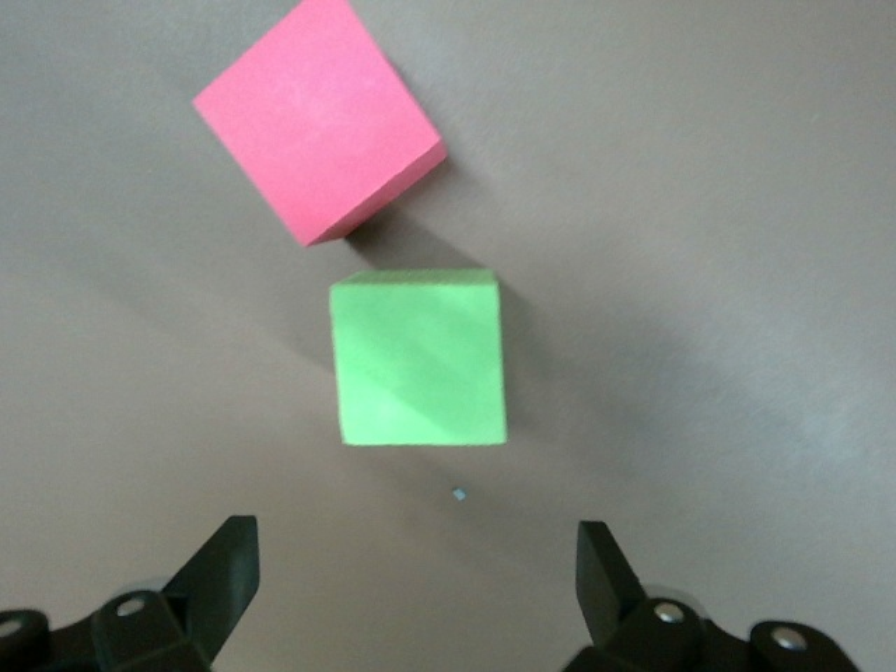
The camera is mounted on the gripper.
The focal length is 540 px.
Question: Printing this photo line by line beginning at the top, would the red block at (319, 118) start printing earlier than the green block at (419, 360)?
Answer: Yes.

Question: Suppose the gripper picks items starting from the bottom of the frame and working up. Which of the green block at (419, 360) or the red block at (319, 118) does it pick first?
Answer: The green block.

